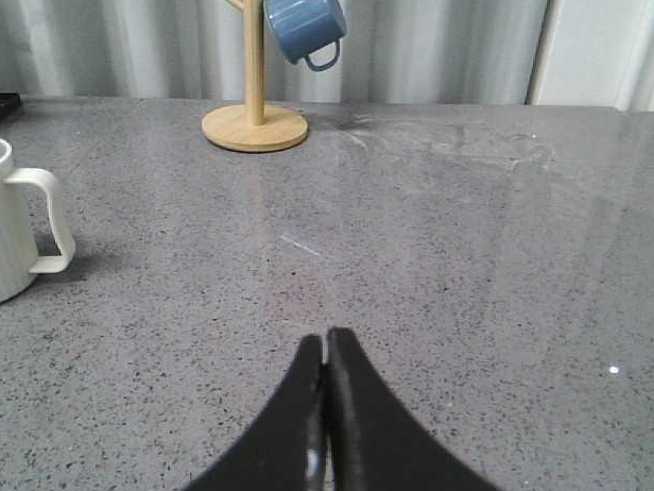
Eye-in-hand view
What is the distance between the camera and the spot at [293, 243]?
42.9 cm
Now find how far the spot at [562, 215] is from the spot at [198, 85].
51.6 cm
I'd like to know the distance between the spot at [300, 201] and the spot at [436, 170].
16.3 cm
